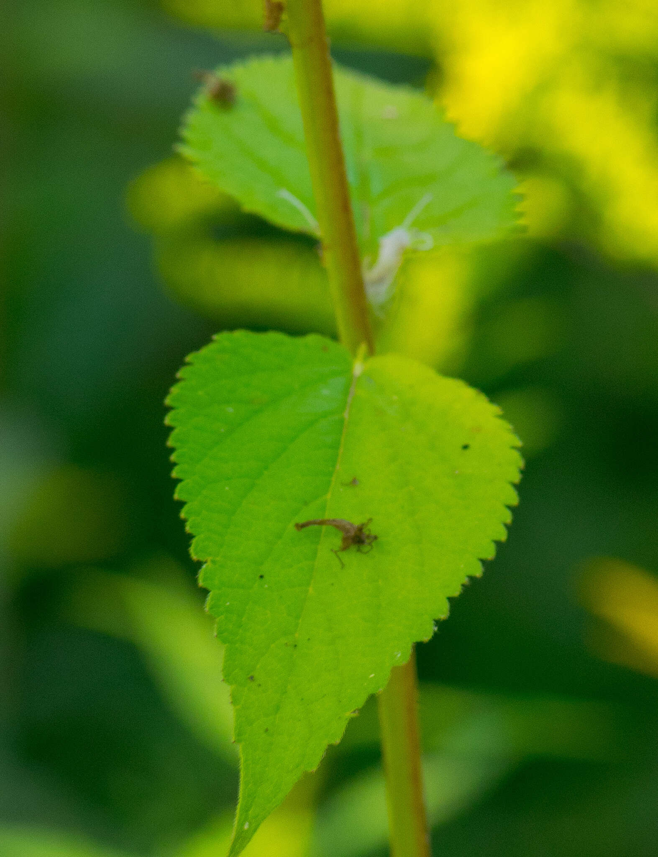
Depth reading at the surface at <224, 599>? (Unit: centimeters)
14.3 centimetres.

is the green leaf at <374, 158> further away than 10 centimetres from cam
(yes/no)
Yes.

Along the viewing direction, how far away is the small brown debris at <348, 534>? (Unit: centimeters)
14.8 centimetres.

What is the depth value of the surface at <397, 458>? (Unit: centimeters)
15.9 centimetres.

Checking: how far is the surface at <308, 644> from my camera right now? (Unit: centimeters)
14.1 centimetres.

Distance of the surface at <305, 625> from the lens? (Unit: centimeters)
14.2 centimetres.

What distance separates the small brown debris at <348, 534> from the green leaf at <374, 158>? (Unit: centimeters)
8.1 centimetres.

